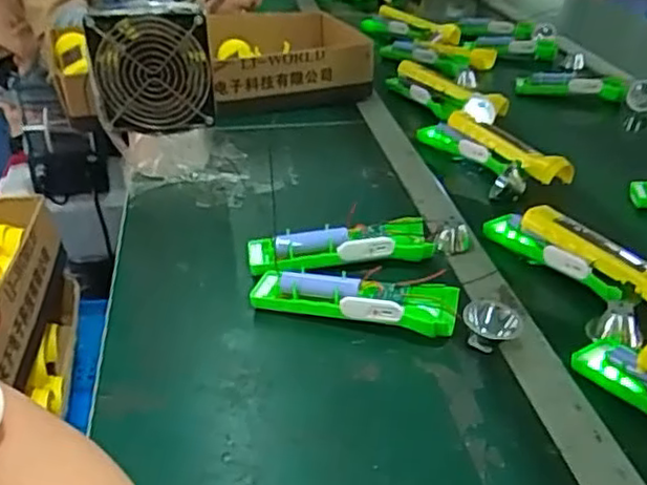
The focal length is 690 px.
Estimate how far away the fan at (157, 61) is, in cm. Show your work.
Edge pixels: (88, 68), (212, 68)
Actual span ≈ 13.1 cm
Span in pixels = 212 - 88 = 124 px
Depth = focal length × actual span / span in pixels = 690 × 13.1 / 124 = 72.9 cm
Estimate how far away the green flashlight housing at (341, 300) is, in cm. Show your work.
Edge pixels: (254, 284), (457, 316)
Actual span ≈ 16.5 cm
Span in pixels = √((457 - 254)² + (316 - 284)²) = 206 px
Depth = focal length × actual span / span in pixels = 690 × 16.5 / 206 = 55.3 cm
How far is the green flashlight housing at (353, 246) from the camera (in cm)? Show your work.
Edge pixels: (247, 254), (433, 238)
Actual span ≈ 16.9 cm
Span in pixels = √((433 - 247)² + (254 - 238)²) = 187 px
Depth = focal length × actual span / span in pixels = 690 × 16.9 / 187 = 62.4 cm
